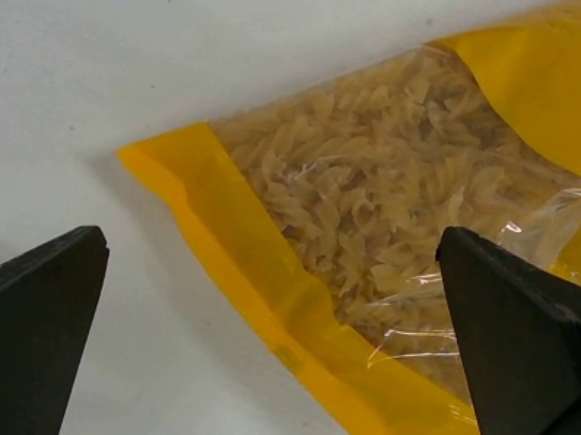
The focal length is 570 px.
Please tell me the depth of the yellow pasta bag seen at column 460, row 184 as seen from the camera. Give it in cm. No need to be exact. Format: JSON
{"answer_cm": 21}
The point at column 244, row 429 — depth, in cm? No need to be exact. Format: JSON
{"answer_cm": 25}
Is the point at column 428, row 326 nearer to the point the photo was taken from than the point at column 275, row 70? Format: JSON
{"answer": true}
What's the distance to the point at column 123, row 70 from the camera position, in cm? No need to be exact. Format: JSON
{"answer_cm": 24}
Calculate the distance from the point at column 275, row 70 to the yellow pasta bag seen at column 460, row 184. Give it in cm. No need to be exact. Format: JSON
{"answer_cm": 10}
